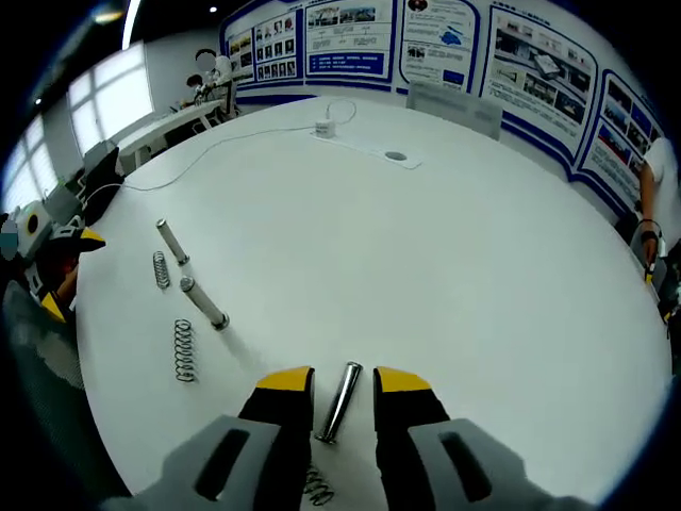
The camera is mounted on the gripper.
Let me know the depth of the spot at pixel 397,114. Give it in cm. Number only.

64.4

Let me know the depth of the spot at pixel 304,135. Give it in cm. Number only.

44.3

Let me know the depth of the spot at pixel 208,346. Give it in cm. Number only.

14.8

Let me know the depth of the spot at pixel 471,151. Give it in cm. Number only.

45.5

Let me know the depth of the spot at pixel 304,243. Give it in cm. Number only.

22.2

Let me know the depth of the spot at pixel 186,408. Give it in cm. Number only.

11.2

